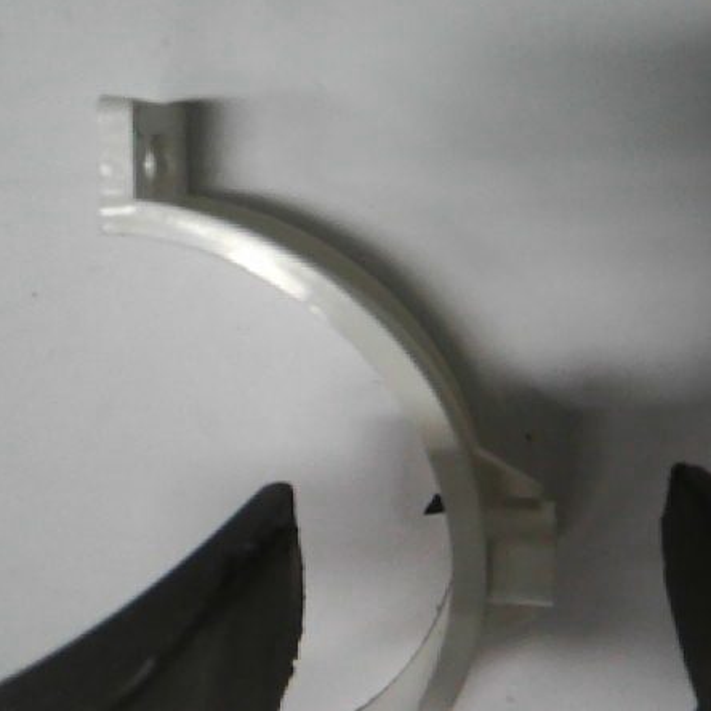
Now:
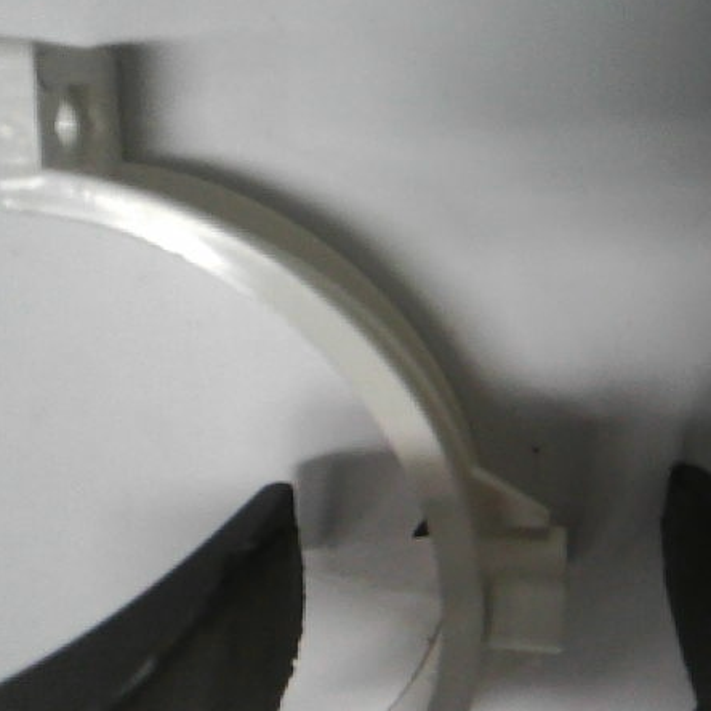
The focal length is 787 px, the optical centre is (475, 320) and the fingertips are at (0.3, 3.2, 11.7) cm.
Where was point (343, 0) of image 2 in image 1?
[376, 66]
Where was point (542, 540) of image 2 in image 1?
[535, 510]
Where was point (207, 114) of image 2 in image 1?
[259, 157]
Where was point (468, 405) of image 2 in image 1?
[470, 397]
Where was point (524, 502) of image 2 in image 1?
[520, 477]
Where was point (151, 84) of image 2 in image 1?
[214, 133]
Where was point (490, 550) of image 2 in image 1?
[492, 518]
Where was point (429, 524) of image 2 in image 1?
[442, 499]
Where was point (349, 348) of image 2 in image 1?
[380, 343]
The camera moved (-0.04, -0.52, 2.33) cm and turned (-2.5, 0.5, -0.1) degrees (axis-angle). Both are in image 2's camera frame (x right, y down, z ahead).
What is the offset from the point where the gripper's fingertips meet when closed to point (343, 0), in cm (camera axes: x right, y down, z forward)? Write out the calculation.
In image 1: (376, 66)
Lens distortion: small
Corrected for the turn = (376, 66) rotated by (2.5, -0.5, 0.1) degrees = (368, 27)
Disparity in y = 27 - 0 = 27 px
Pixels from centre = 27 - 320 = -293 px
Depth = (focal length * move down - pixels from centre * move ahead) / disparity = (787 * (-0.52) - (-293) * 2.33) / 27 = (-409.24 - (-682.69)) / 27 = 273.45 / 27 = 10.1 cm
Right of the camera = (x - centre x) * depth / focal length = (343 - 475) * 10.1 / 787 = -1.7 cm
Down from the camera = (y - centre y) * depth / focal length = (0 - 320) * 10.1 / 787 = -4.1 cm
From the fingertips = (right, down, depth) - fingertips = (-1.7, -4.1, 10.1) - (0.3, 3.2, 11.7) = (-2.0, -7.3, -1.6) cm
Between the fingers? no
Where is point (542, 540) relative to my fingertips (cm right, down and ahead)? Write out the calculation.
In image 1: (535, 510)
Lens distortion: small
Corrected for the turn = (535, 510) rotated by (2.5, -0.5, 0.1) degrees = (527, 474)
Disparity in y = 474 - 540 = -66 px
Pixels from centre = 474 - 320 = 154 px
Depth = (focal length * move down - pixels from centre * move ahead) / disparity = (787 * (-0.52) - 154 * 2.33) / (-66) = (-409.24 - 358.82) / (-66) = -768.06 / (-66) = 11.6 cm
Right of the camera = (x - centre x) * depth / focal length = (542 - 475) * 11.6 / 787 = 1.0 cm
Down from the camera = (y - centre y) * depth / focal length = (540 - 320) * 11.6 / 787 = 3.2 cm
From the fingertips = (right, down, depth) - fingertips = (1.0, 3.2, 11.6) - (0.3, 3.2, 11.7) = (0.7, 0.0, -0.1) cm
Between the fingers? yes
